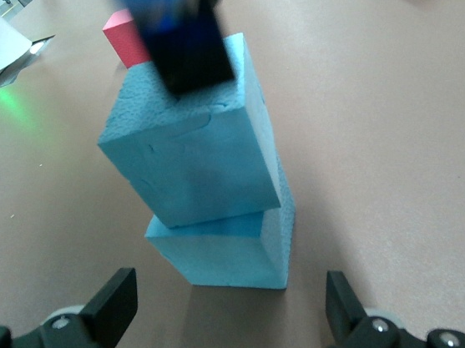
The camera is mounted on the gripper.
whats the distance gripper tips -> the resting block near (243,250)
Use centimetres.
2.2 centimetres.
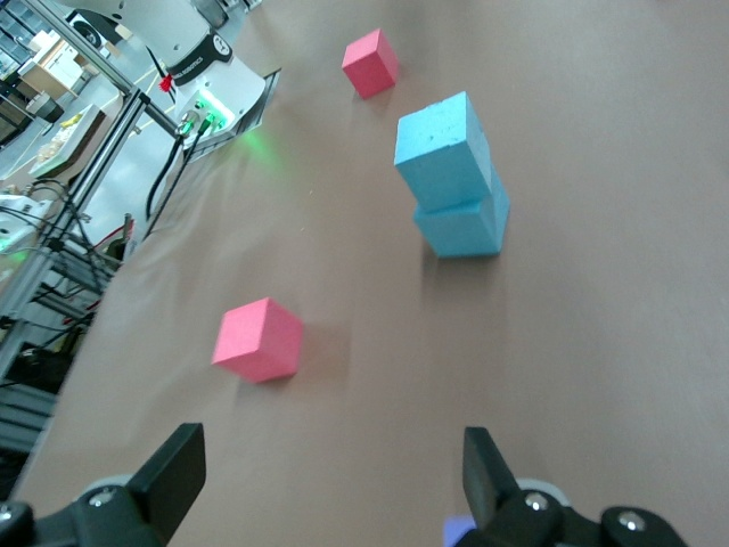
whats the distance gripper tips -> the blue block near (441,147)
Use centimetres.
22.0 centimetres.
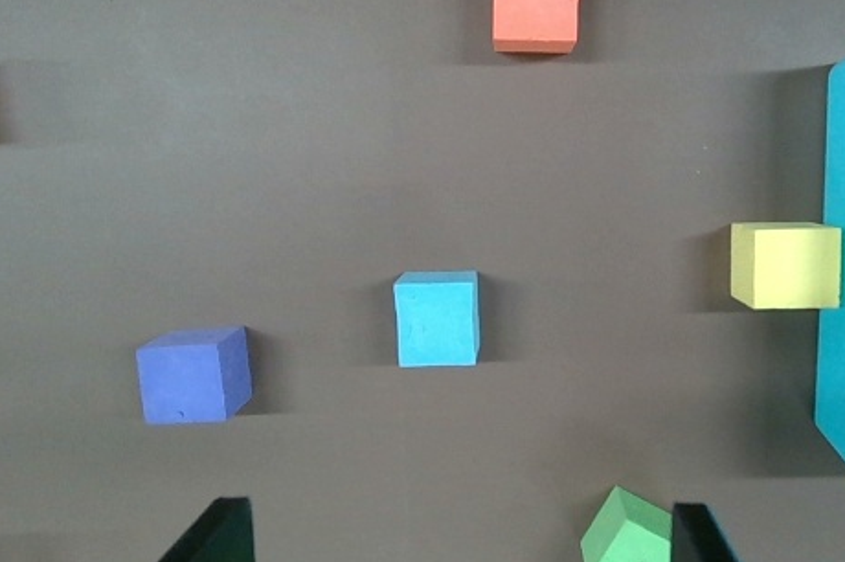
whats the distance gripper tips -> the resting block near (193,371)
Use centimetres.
43.4 centimetres.
